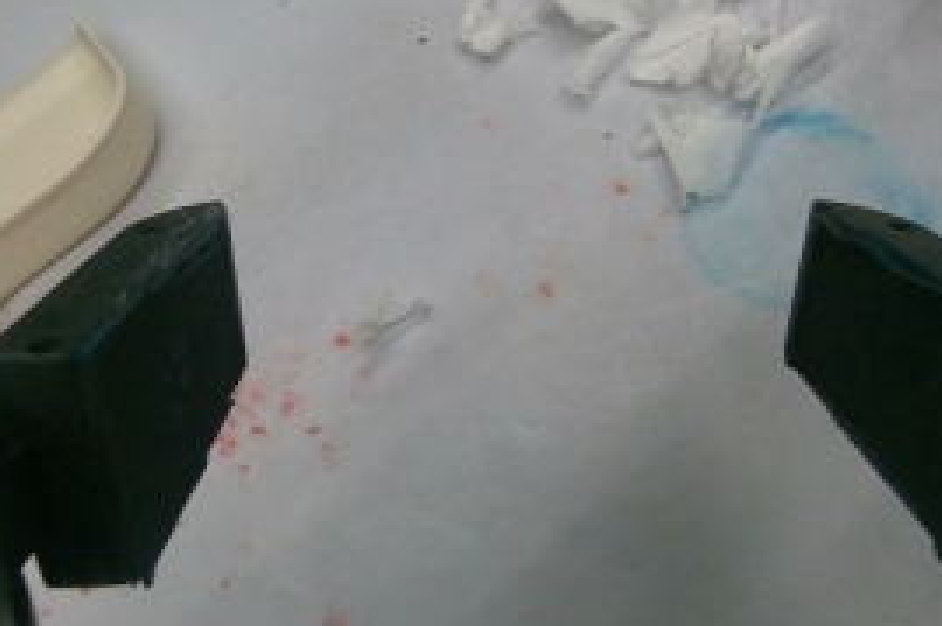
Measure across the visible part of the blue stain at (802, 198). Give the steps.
Actual size: about 4.5 cm
Edges: (696, 258), (888, 150)
Apparent size = sqrt((888 - 696)^2 + (258 - 150)^2) = 220 px
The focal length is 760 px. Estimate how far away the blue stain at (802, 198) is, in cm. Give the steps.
Distance = focal length * actual size / apparent size = 760 * 4.5 / 220 = 15.5 cm
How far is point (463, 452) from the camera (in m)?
0.145
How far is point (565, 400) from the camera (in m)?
0.144
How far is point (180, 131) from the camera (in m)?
0.229
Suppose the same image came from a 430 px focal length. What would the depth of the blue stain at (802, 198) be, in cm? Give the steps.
Distance = focal length * actual size / apparent size = 430 * 4.5 / 220 = 8.8 cm
